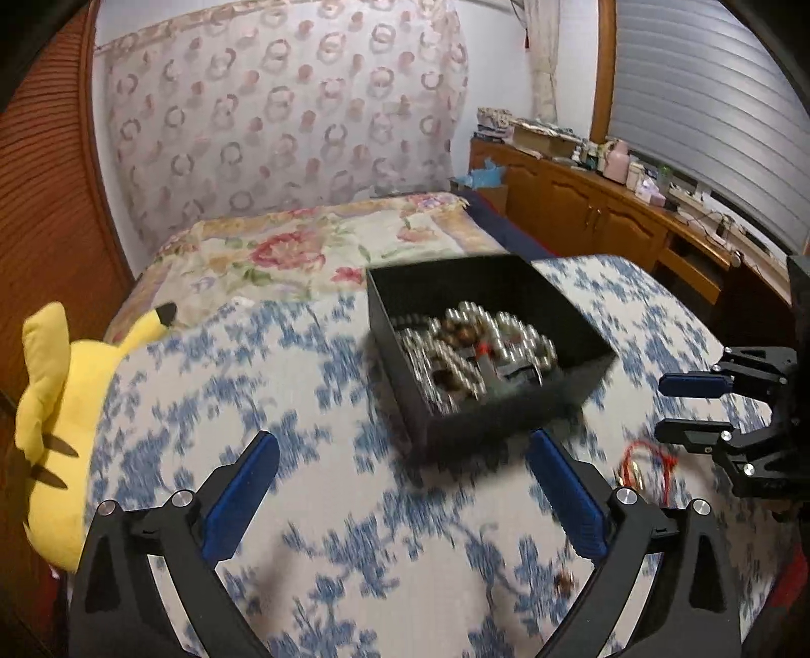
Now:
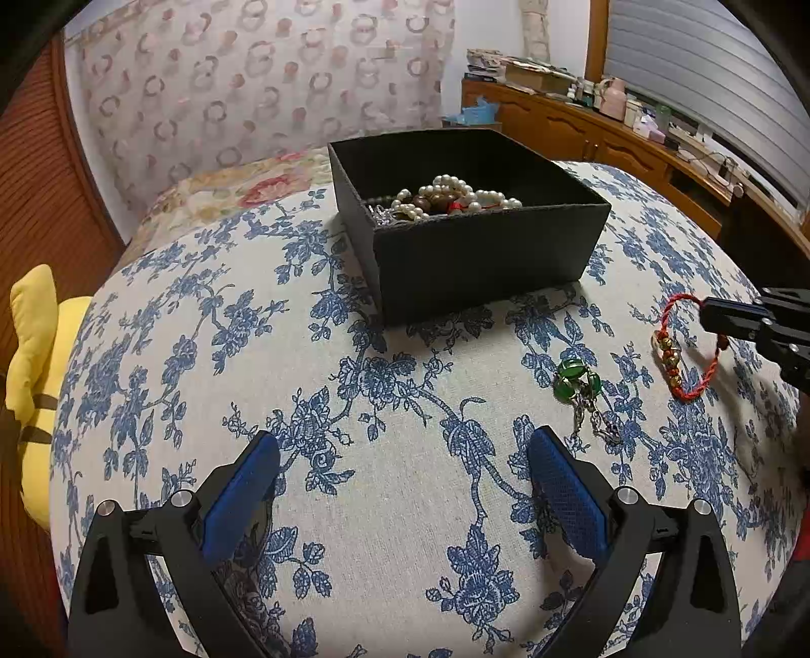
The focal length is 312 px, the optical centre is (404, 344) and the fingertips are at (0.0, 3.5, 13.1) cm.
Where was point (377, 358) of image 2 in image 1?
[415, 492]
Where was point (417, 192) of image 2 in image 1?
[445, 317]
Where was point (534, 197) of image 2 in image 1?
[551, 331]
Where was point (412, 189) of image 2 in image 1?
[440, 313]
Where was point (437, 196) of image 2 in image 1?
[464, 330]
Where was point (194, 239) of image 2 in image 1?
[224, 332]
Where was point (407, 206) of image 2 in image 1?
[441, 348]
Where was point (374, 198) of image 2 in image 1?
[404, 316]
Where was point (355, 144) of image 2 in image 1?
[391, 271]
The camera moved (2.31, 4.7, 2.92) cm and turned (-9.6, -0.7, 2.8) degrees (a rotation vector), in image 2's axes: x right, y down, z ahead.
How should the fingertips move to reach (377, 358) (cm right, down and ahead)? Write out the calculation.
Same point in image 1: (415, 492)
Lens distortion: too large to triangulate
Depth ≈ 13.9 cm
Right of the camera = (x − centre x) × depth / focal length = (377 − 404) × 13.9 / 312 = -1.2 cm
Down from the camera = (y − centre y) × depth / focal length = (358 − 344) × 13.9 / 312 = 0.6 cm
From the fingertips = (right, down, depth) − fingertips = (-1.2, 0.6, 13.9) − (0.0, 3.5, 13.1) = (-1.2, -2.9, 0.8) cm
If I closed now, would that point be between the fingertips? no
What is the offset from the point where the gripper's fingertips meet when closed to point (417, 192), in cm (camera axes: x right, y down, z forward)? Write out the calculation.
Same point in image 1: (445, 317)
Lens distortion: too large to triangulate
Depth ≈ 21.6 cm
Right of the camera ≈ 1.0 cm
Down from the camera ≈ -11.5 cm
From the fingertips = (right, down, depth) − fingertips = (1.0, -11.5, 21.6) − (0.0, 3.5, 13.1) = (1.0, -15.0, 8.5) cm
If I closed now, would that point be between the fingertips? no
